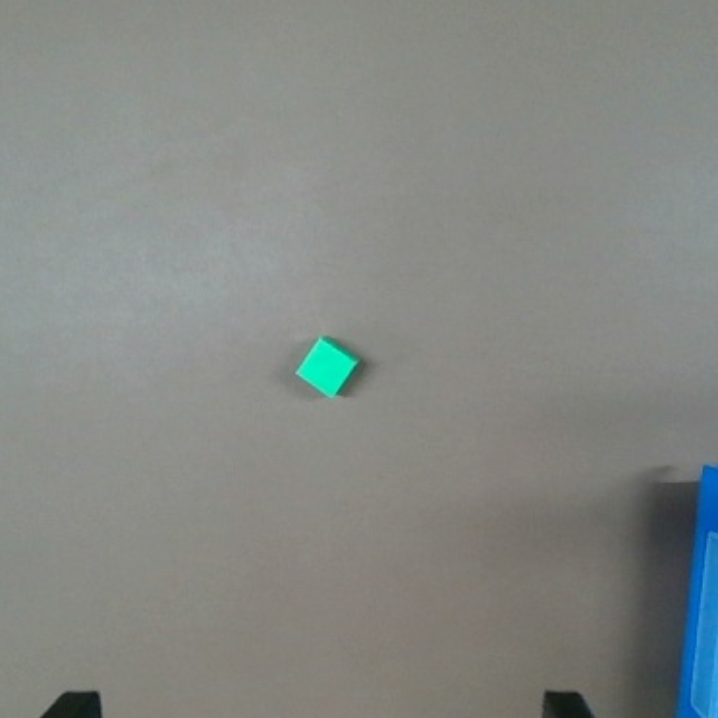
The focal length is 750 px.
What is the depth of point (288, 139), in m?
0.573
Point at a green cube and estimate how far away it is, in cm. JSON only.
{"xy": [329, 365], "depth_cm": 56.7}
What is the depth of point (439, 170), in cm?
57.2
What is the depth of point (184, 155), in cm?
57.9
